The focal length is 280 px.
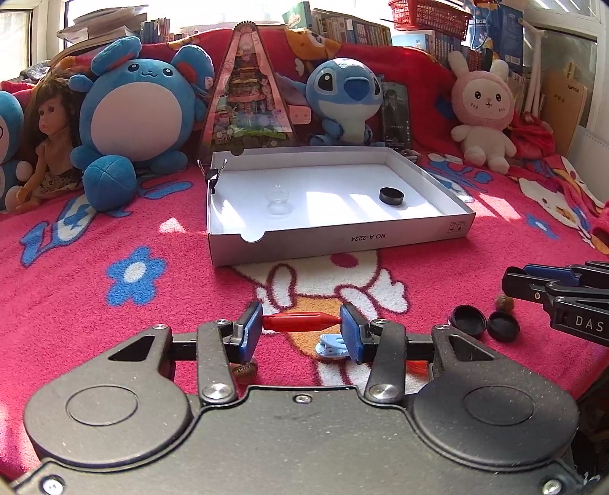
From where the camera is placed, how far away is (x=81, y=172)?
0.369 meters

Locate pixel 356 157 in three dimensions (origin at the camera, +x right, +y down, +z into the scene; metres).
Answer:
(0.093, -0.141, 0.470)

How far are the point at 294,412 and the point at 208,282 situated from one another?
0.199 m

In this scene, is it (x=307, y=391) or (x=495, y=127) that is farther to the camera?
(x=495, y=127)

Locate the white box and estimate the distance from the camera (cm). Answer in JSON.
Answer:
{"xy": [343, 243], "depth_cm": 26.8}

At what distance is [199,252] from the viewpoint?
26.8cm

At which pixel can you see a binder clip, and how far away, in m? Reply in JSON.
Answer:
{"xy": [212, 175], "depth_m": 0.328}

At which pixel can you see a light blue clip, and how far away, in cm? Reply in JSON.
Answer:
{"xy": [330, 347], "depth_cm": 17.6}

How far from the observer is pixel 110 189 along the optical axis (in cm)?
29.8

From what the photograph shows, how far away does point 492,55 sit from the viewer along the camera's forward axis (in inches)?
21.15

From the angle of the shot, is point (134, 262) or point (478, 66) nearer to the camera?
point (134, 262)

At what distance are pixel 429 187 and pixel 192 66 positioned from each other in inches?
16.82

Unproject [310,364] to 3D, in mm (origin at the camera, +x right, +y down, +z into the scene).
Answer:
(5, 84, 178)

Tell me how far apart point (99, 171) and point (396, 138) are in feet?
1.849

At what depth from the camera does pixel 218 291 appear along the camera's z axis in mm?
228

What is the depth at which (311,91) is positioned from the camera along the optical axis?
457 mm

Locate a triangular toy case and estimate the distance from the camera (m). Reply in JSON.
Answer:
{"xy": [247, 95], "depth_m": 0.429}

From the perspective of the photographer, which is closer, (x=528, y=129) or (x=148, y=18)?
(x=148, y=18)

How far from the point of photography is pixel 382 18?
0.554m

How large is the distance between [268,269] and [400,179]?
293 millimetres

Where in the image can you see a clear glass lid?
[278,198]

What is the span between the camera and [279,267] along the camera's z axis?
255 mm

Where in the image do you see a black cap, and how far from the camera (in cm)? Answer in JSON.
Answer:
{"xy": [392, 196], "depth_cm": 36.5}
